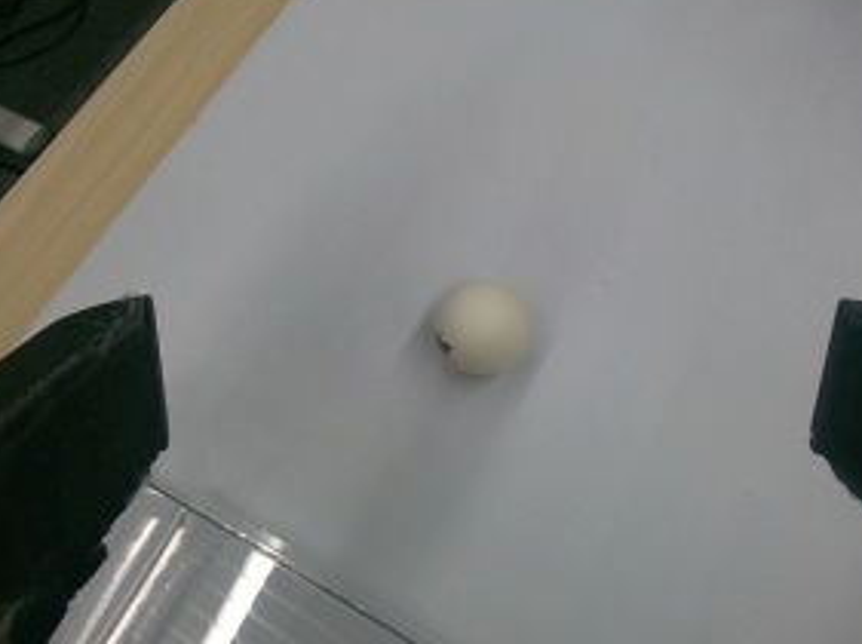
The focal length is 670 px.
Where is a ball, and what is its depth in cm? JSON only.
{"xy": [486, 329], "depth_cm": 27.3}
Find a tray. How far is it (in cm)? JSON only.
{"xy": [225, 584], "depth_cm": 27.8}
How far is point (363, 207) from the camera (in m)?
0.348
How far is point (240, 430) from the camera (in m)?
0.307
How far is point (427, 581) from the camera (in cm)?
27.1
